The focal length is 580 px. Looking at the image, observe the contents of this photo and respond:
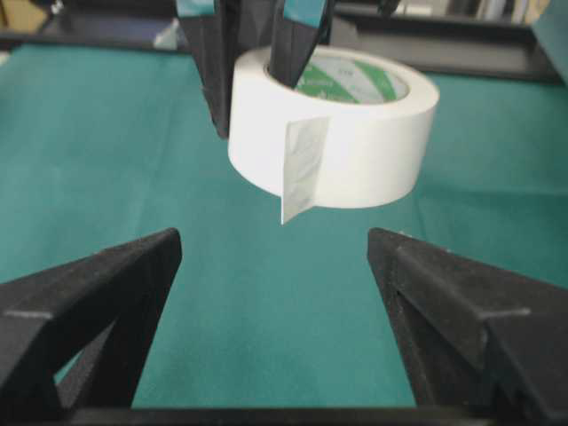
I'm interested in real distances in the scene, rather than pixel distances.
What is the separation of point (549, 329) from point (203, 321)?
0.343 m

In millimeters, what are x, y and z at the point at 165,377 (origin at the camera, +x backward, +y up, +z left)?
(-372, -101, 74)

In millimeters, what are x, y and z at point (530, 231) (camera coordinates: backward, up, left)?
(-492, -8, -213)

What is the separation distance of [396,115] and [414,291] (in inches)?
6.09

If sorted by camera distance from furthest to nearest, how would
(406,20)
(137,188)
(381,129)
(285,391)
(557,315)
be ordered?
(406,20), (137,188), (285,391), (381,129), (557,315)

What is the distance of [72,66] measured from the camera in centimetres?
70.8

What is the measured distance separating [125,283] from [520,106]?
0.662 m

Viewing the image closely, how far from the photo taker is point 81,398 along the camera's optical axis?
4.20 inches

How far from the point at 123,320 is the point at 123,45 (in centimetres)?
69.1

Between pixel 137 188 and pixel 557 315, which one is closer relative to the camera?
pixel 557 315

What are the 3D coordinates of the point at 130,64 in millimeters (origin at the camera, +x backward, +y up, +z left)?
(-718, 196, 187)

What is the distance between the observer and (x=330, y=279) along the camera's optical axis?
43.8cm

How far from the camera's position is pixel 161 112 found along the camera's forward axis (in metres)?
0.630

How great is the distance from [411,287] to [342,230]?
1.199ft

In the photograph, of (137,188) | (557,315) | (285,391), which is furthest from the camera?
(137,188)

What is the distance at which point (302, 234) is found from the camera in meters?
0.477

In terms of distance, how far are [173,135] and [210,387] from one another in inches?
12.00

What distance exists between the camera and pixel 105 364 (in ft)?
0.383

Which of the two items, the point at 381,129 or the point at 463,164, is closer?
the point at 381,129

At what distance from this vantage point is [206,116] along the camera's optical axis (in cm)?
62.7

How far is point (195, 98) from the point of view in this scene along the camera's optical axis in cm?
65.6

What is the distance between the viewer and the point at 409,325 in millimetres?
132

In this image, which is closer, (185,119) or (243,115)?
(243,115)
